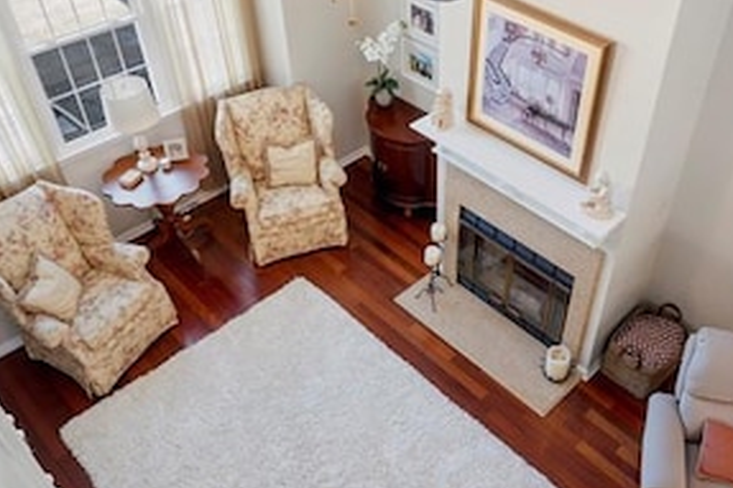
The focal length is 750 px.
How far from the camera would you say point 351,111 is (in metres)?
5.87

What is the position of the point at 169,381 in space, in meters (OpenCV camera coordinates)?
(-1.13, 0.80, 4.57)

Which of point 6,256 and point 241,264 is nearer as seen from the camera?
point 6,256

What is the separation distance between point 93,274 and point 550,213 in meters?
2.80

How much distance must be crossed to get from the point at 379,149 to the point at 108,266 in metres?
1.94

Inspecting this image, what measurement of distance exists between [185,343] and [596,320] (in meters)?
2.52

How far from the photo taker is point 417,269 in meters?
5.19

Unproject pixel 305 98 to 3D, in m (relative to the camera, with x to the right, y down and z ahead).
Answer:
(-0.41, -1.02, 5.23)

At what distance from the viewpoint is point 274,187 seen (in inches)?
209

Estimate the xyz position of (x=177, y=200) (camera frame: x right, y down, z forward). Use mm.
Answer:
(-1199, -290, 4982)

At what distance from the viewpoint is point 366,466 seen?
4109 millimetres

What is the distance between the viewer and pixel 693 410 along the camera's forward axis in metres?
3.61

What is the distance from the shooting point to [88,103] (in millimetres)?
4974

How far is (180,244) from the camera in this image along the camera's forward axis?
5404 mm

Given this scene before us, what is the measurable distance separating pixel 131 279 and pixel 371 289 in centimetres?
150

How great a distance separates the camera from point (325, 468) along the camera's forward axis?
13.5 ft

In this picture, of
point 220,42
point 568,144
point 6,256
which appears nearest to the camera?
point 568,144

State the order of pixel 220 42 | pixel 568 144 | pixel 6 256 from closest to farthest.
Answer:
pixel 568 144 → pixel 6 256 → pixel 220 42

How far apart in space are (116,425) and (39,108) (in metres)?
1.91

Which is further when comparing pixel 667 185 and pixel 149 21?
pixel 149 21

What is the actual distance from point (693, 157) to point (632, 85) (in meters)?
0.79

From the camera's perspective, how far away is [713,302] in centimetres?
412
